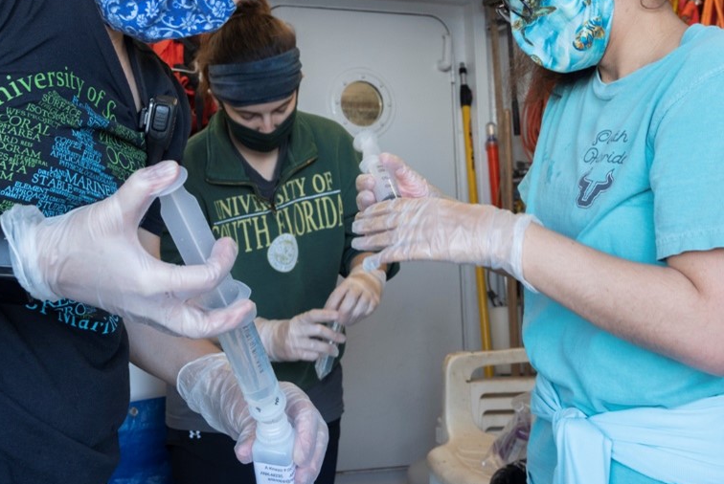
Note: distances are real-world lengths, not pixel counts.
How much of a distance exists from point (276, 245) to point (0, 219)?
1.44 m

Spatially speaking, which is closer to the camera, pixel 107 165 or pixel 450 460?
pixel 107 165

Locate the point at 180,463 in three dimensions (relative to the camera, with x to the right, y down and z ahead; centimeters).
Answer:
(-47, 57, 214)

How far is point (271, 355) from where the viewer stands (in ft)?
6.55

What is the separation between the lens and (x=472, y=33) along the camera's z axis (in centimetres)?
400

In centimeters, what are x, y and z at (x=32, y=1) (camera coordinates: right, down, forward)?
(-38, -28, 90)

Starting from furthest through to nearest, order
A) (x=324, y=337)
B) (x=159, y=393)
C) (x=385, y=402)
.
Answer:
(x=385, y=402)
(x=159, y=393)
(x=324, y=337)

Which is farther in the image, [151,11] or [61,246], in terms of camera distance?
[151,11]

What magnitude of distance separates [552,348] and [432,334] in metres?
2.61

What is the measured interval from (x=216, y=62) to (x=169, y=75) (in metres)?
0.89

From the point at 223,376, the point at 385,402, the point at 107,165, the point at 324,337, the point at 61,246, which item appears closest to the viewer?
the point at 61,246

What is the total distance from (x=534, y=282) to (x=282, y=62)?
1.18m

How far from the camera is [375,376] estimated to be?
12.4ft

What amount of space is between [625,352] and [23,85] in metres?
0.87

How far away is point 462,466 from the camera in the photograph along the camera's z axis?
266cm

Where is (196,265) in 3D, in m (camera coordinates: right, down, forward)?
(-0.17, 0.02, 0.82)

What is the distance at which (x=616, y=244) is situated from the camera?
1.20 metres

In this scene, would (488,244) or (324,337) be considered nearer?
(488,244)

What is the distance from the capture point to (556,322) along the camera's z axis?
52.5 inches

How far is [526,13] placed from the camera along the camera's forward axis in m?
1.39

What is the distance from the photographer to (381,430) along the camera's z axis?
3792 millimetres

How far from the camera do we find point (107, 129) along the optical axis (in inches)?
39.5

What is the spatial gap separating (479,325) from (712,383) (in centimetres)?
287
